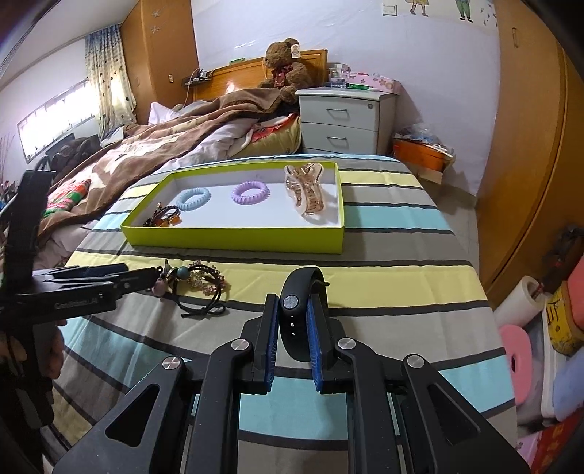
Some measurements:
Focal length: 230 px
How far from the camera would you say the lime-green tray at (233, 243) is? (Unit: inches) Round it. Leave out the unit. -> 9
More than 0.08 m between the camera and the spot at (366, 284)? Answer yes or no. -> yes
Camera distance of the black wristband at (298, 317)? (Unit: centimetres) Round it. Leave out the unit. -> 11
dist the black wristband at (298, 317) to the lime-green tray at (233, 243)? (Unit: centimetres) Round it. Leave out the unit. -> 13
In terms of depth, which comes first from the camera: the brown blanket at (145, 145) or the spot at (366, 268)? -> spot at (366, 268)
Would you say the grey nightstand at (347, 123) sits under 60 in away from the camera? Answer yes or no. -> yes
